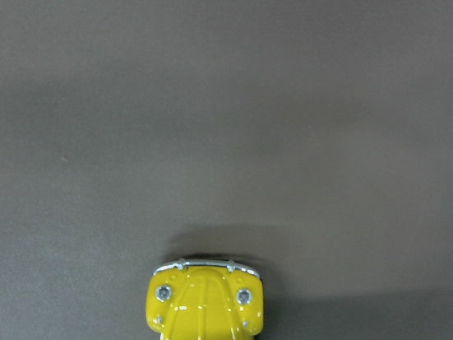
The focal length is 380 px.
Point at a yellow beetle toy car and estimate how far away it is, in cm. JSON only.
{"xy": [203, 302], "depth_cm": 16.7}
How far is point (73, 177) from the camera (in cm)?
16.2
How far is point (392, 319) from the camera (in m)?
0.209
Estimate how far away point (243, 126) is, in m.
0.152
